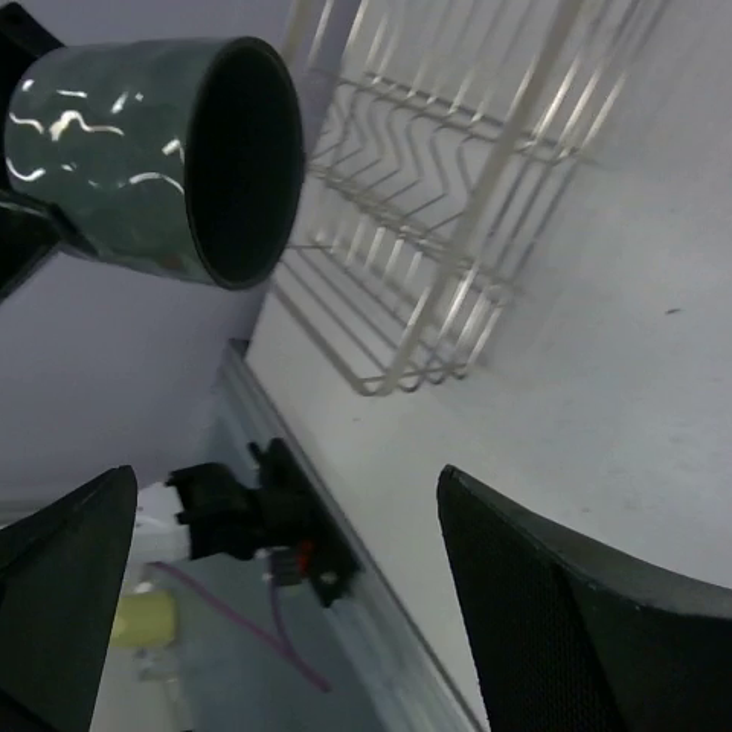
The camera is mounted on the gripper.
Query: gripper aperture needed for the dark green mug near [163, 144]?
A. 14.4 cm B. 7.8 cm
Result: B
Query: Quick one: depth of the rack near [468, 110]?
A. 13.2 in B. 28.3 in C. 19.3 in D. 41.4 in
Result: C
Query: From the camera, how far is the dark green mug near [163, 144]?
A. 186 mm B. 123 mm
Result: A
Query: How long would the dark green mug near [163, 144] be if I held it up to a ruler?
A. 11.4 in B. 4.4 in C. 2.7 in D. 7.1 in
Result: B
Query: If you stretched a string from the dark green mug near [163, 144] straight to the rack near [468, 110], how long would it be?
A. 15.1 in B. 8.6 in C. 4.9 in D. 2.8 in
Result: A
